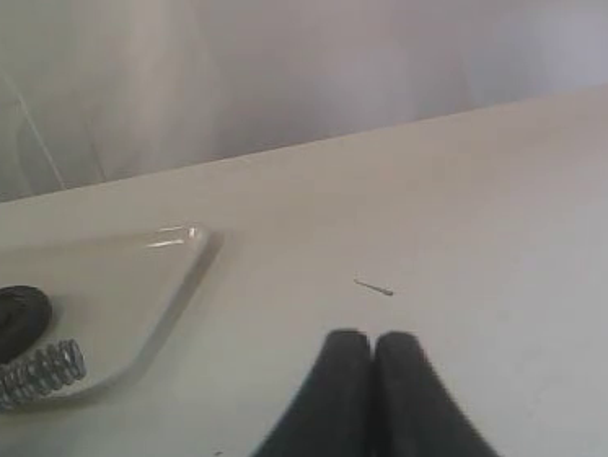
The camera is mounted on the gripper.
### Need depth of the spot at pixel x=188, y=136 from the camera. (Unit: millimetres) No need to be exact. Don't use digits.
Eight hundred twenty-eight millimetres.

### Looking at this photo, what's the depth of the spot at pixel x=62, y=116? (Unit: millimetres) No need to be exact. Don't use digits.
Eight hundred thirty-four millimetres.

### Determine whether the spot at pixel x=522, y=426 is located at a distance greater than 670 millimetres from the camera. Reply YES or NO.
NO.

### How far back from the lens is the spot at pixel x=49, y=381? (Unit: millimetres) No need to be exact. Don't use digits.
Four hundred twenty-nine millimetres.

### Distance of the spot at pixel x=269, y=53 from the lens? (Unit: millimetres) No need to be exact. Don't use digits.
Seven hundred sixty-one millimetres.

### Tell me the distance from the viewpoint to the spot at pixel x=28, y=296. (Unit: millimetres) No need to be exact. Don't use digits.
Six hundred millimetres.

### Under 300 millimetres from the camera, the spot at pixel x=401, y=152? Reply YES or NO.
NO.

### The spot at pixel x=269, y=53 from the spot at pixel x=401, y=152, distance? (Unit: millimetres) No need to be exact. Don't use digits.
One hundred seventy-one millimetres.

